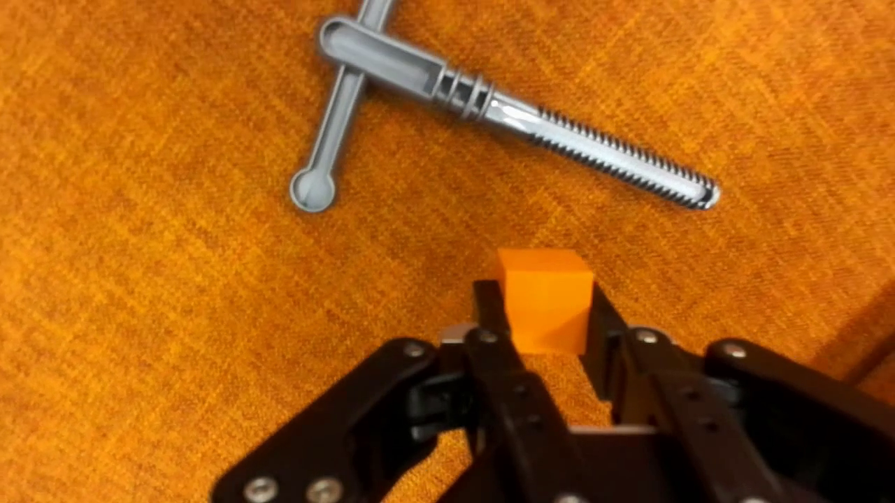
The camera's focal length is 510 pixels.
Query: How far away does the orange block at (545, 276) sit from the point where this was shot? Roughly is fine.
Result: It's roughly 6 in from the lens.
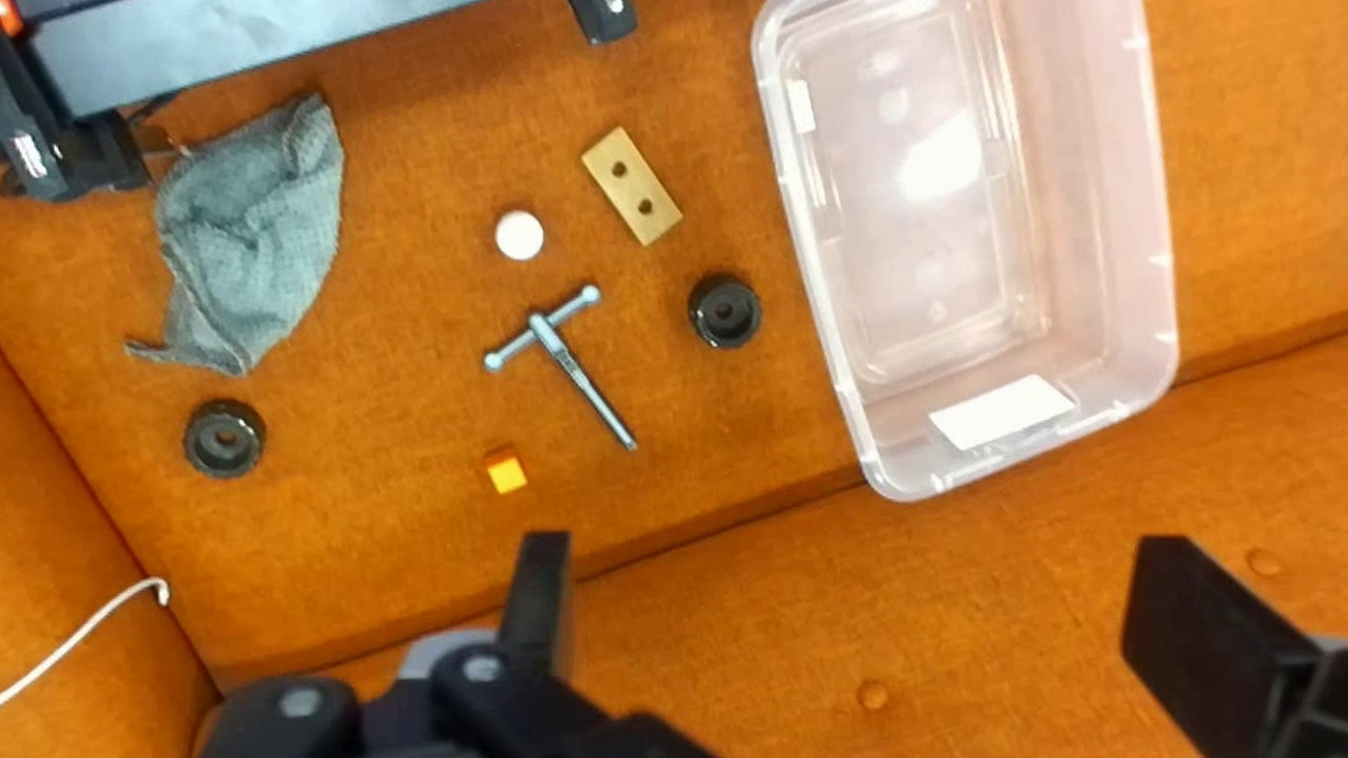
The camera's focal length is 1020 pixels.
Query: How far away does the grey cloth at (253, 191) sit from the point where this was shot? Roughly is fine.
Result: It's roughly 29 in from the lens.
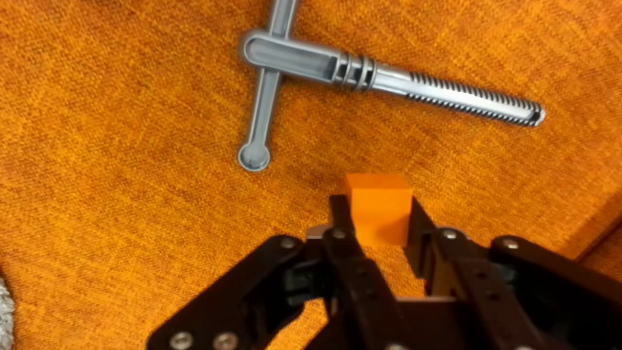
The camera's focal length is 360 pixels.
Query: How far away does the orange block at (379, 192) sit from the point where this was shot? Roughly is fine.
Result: It's roughly 6 in from the lens.
